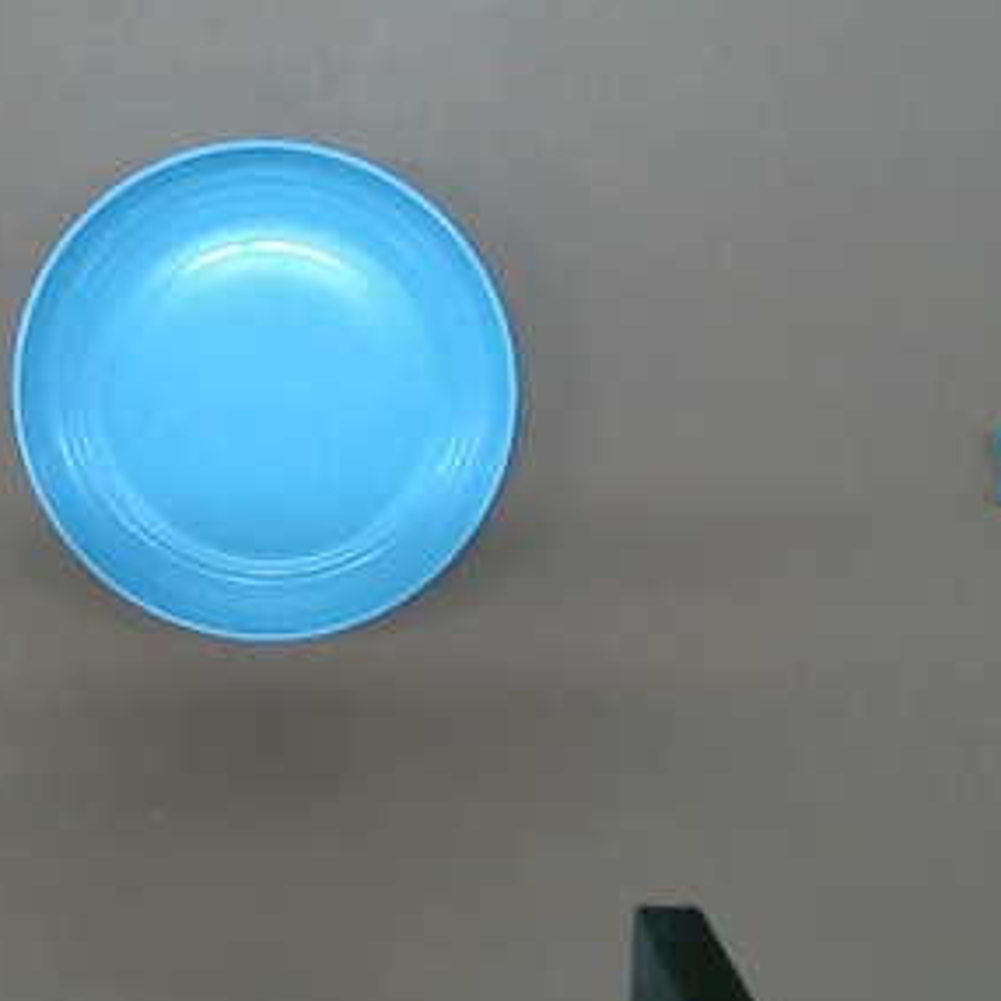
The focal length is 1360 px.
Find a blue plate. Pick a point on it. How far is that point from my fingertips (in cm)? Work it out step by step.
Where the fingertips would meet: pixel (237, 937), depth ≈ 16.4 cm
Blue plate: pixel (260, 348), depth ≈ 54.7 cm
Ahead = object depth − fingertip depth = 54.7 − 16.4 = 38.3 cm
Right of the fingertips ≈ -1.4 cm
Down from the fingertips ≈ -9.3 cm
Total distance = √(ahead² + right² + down²) = √(38.3² + (-1.4)² + (-9.3)²) = 39.4 cm
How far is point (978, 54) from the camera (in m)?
0.53
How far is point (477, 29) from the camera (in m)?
0.53
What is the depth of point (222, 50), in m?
0.54
